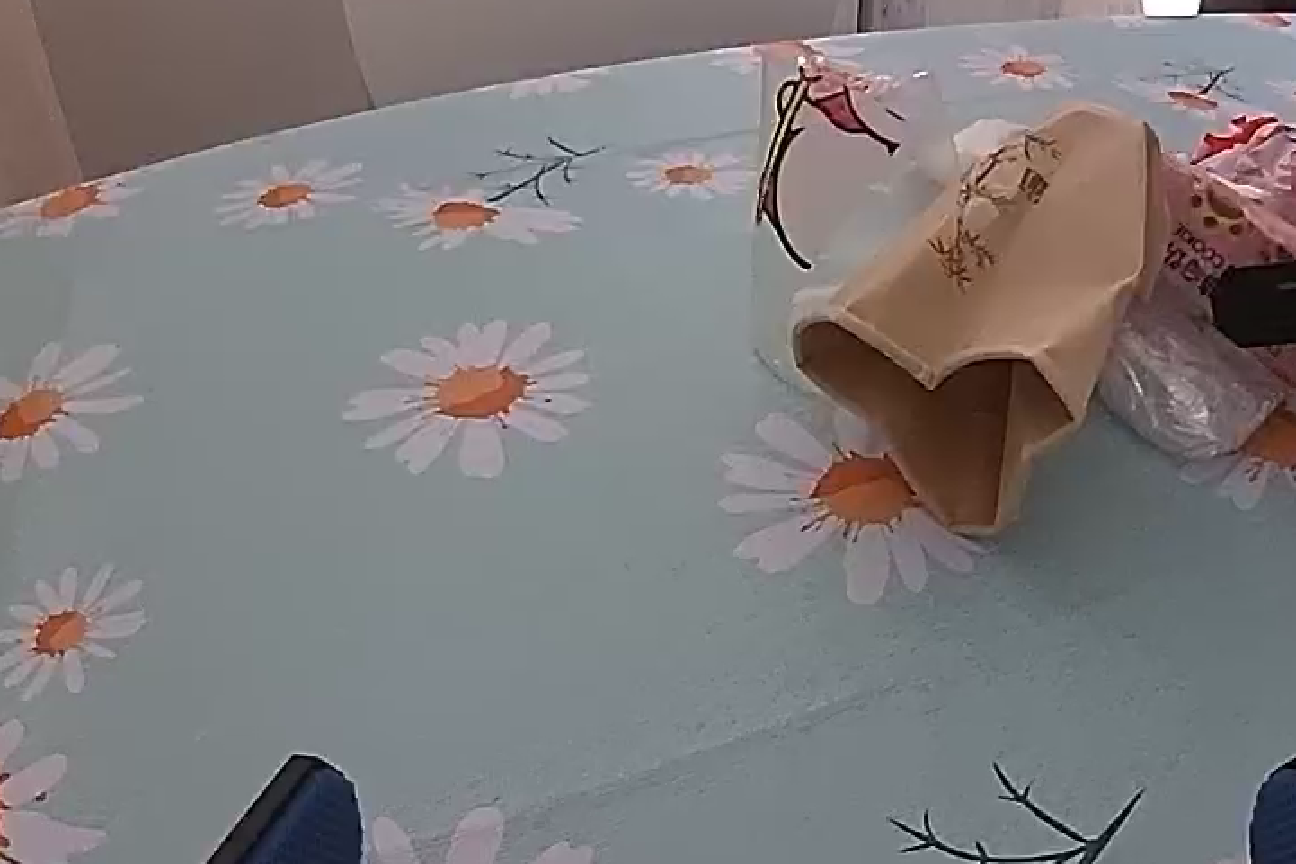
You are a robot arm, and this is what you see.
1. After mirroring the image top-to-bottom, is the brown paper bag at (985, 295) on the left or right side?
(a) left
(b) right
b
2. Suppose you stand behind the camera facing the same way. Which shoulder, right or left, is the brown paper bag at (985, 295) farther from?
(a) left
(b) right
a
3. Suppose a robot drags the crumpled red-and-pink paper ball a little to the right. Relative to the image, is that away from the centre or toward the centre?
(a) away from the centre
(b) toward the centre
a
